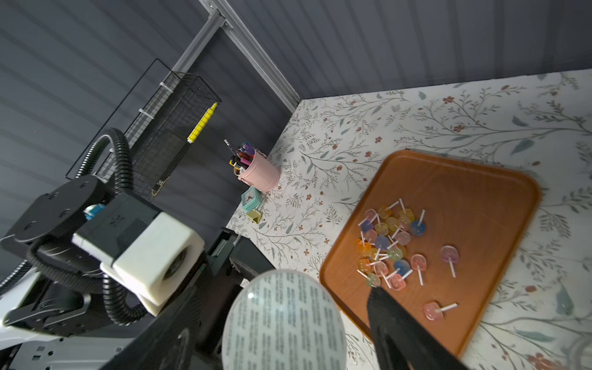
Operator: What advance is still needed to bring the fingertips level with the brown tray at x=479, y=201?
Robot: About 20cm.
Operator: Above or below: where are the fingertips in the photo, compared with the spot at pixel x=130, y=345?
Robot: Above.
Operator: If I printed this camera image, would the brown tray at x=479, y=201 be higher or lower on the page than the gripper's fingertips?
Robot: Higher.
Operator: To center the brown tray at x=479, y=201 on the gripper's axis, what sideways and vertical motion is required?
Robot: Right 29cm; down 7cm.
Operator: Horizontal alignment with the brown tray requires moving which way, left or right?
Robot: Right.
